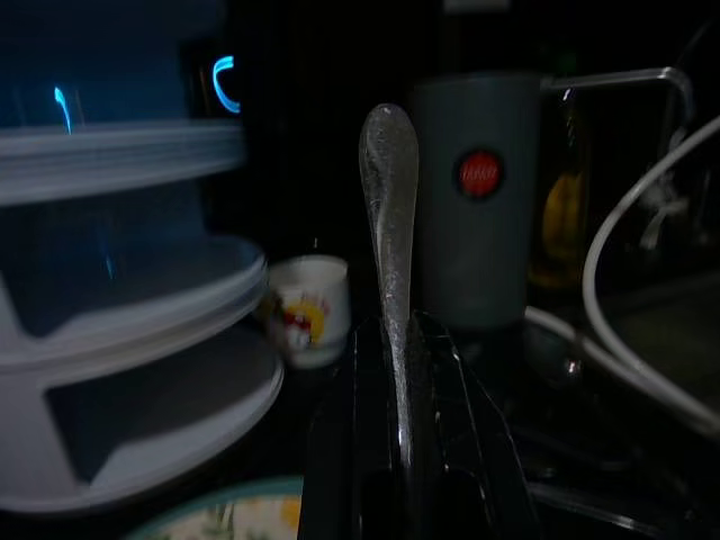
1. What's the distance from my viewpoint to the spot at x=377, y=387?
8 cm
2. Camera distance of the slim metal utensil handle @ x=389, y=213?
10 cm
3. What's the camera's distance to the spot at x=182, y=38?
36 cm
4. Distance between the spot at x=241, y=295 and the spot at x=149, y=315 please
6 cm
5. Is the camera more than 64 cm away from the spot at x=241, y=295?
nope
